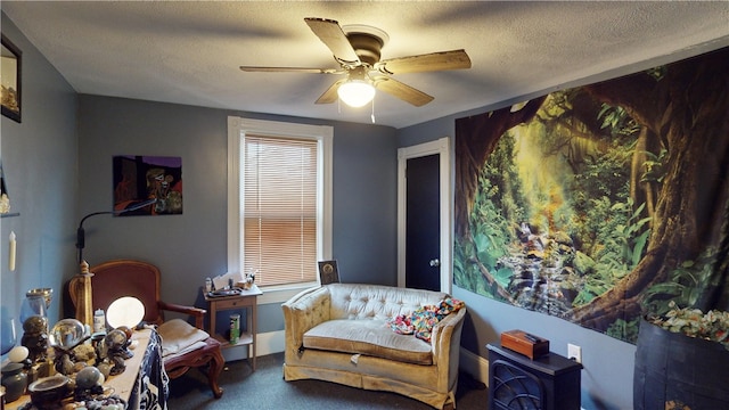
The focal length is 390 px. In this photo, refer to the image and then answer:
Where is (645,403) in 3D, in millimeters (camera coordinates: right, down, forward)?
(1292, 915, 1785)

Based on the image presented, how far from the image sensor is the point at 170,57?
2.29m

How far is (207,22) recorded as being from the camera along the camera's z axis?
1.82 metres

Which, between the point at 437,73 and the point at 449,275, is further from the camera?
the point at 449,275

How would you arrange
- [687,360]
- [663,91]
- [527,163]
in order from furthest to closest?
1. [527,163]
2. [663,91]
3. [687,360]

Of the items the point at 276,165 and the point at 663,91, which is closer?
the point at 663,91

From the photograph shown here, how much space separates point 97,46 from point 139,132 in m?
1.22

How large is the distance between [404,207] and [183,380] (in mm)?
2613

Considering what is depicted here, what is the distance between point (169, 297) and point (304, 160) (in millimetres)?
1770

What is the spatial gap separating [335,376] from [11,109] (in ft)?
8.50

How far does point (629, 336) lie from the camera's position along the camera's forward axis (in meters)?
2.23

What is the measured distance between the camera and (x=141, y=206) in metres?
3.19

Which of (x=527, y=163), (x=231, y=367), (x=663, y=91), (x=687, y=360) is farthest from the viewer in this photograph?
(x=231, y=367)

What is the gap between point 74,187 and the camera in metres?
2.96

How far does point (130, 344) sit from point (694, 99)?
316cm

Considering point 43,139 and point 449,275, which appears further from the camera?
point 449,275

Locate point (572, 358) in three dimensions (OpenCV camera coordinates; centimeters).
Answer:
(138, 102, 257)

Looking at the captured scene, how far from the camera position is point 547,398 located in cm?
221

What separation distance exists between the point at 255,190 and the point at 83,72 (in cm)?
162

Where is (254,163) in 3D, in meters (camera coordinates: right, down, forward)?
(-1.06, -0.40, 3.73)

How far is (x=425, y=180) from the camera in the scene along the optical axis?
3963 mm

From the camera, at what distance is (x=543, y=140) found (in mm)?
2758

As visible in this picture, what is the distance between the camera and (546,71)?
249 cm
